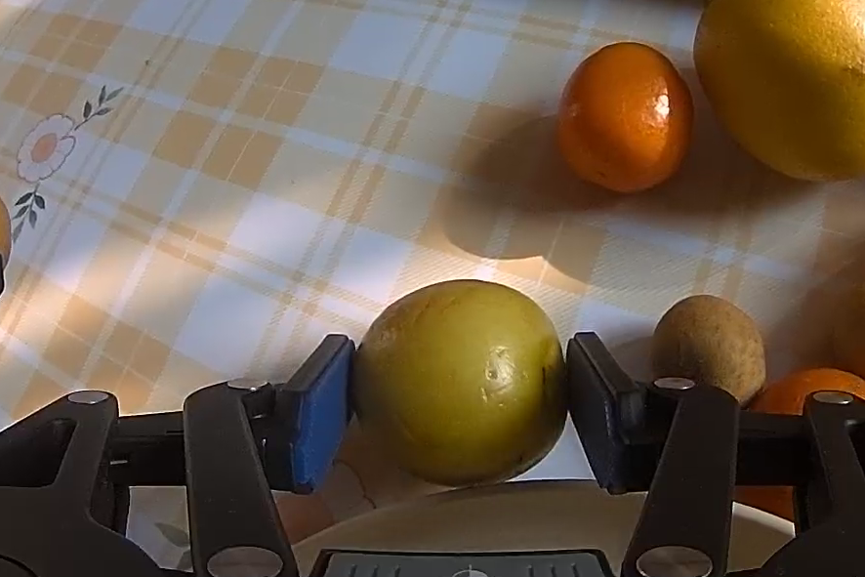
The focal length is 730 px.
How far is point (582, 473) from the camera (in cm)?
15.2
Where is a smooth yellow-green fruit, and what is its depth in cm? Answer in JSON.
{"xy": [459, 373], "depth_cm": 12.3}
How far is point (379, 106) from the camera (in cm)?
22.7
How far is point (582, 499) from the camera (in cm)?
12.3
